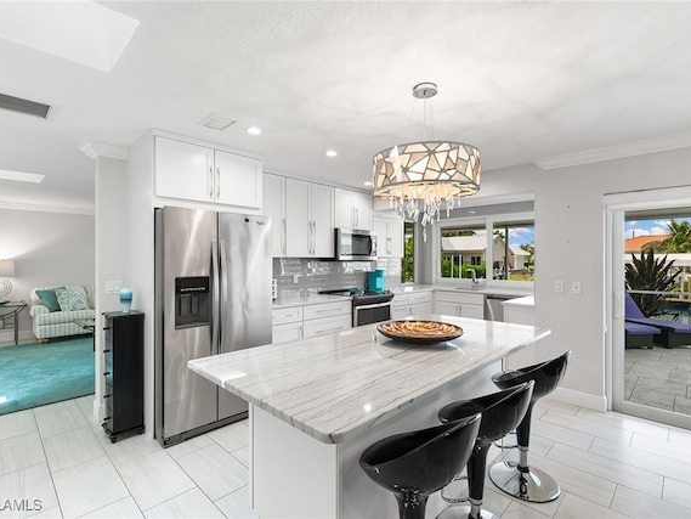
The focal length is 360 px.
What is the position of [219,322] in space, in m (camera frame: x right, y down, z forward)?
(-1.03, 0.52, 2.94)

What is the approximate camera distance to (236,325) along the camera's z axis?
3.05m

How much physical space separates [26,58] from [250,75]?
3.53 feet

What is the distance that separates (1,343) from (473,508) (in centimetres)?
745

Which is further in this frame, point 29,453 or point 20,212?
point 20,212

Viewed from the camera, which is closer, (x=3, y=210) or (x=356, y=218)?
(x=356, y=218)

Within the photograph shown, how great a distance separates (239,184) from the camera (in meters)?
3.27

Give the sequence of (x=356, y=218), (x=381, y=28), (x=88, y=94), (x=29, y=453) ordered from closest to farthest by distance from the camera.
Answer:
1. (x=381, y=28)
2. (x=88, y=94)
3. (x=29, y=453)
4. (x=356, y=218)

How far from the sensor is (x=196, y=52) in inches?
67.9

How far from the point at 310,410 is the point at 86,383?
4.09 metres

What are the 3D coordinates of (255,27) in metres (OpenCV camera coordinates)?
(-0.39, -1.00, 1.54)

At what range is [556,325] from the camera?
3524 mm

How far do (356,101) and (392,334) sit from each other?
1.44 meters

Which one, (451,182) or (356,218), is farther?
(356,218)

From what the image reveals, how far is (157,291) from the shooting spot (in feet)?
8.98

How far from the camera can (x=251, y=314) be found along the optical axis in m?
3.16

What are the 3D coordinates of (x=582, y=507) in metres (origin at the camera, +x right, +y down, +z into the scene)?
(1.32, 1.38, 2.01)

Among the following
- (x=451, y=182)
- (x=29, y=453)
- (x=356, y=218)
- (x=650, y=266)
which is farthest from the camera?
(x=356, y=218)

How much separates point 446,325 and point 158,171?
2.40 m

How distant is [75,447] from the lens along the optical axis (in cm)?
268

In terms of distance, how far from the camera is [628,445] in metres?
2.68

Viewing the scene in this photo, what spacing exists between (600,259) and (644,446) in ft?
4.99

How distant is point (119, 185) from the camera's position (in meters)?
3.20
